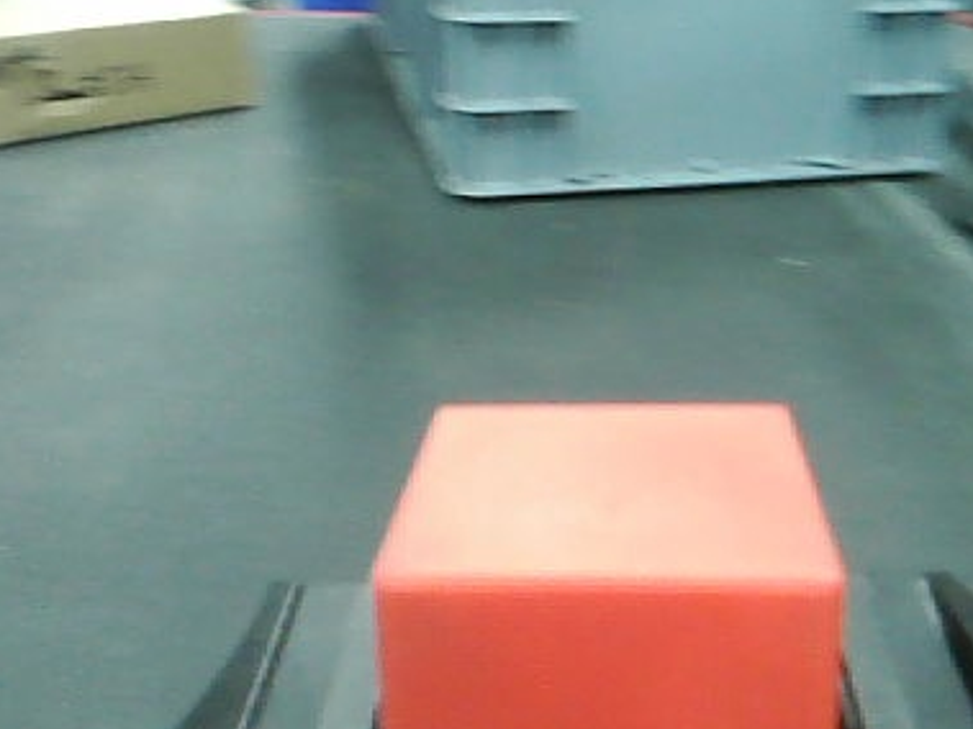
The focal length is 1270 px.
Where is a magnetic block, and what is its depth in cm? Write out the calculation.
Location: (609, 583)
Edges: (381, 681), (838, 681)
Size in the image = 838 - 381 = 457 px
True size ≈ 3.2 cm
Distance from the camera = focal length × true size / size in the image = 1270 × 3.2 / 457 = 8.9 cm
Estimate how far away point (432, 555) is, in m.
0.09
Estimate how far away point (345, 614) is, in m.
0.13
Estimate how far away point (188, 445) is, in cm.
64.1
